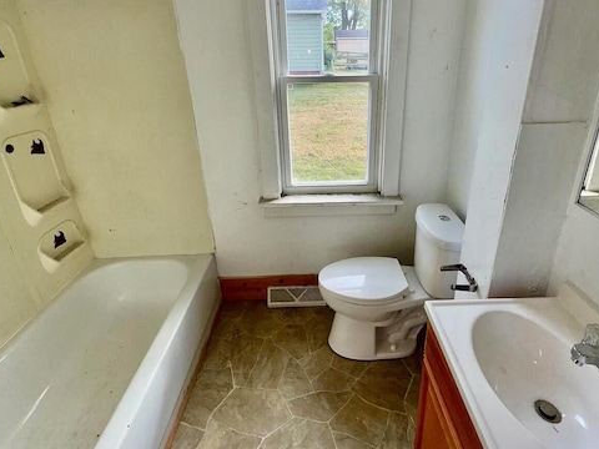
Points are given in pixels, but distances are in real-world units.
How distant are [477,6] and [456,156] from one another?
663mm

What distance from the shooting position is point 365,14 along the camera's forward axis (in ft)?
5.81

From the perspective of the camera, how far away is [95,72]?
187cm

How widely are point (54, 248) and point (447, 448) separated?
1989mm

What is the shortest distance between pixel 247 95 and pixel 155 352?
1.22 metres

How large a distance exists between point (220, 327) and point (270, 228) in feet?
2.02

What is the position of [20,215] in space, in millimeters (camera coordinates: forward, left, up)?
(1776, 1238, 42)

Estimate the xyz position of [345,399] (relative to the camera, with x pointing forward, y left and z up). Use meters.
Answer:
(1.65, -0.21, -0.78)

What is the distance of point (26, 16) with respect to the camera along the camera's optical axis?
1776 millimetres

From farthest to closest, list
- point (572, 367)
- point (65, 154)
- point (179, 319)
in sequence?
point (65, 154) > point (179, 319) > point (572, 367)

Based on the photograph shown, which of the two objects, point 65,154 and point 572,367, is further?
point 65,154

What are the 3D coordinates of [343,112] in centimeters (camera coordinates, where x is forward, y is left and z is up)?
(197, -24, 59)

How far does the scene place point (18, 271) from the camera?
174 centimetres

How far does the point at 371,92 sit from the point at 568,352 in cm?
147

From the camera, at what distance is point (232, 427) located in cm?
157

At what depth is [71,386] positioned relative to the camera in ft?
5.81

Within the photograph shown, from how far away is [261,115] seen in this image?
187cm

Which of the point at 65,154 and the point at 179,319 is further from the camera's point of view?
the point at 65,154

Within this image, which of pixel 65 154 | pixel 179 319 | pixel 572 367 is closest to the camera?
pixel 572 367

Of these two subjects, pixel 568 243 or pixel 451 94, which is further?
pixel 451 94

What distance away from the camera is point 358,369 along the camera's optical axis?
1801 mm

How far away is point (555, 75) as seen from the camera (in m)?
0.82

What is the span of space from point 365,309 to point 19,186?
1.65m
